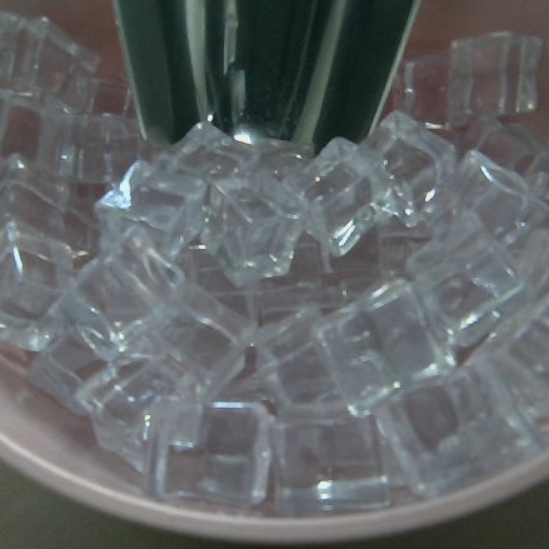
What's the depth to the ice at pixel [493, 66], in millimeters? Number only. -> 203
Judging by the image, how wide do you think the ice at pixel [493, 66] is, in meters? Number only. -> 0.029
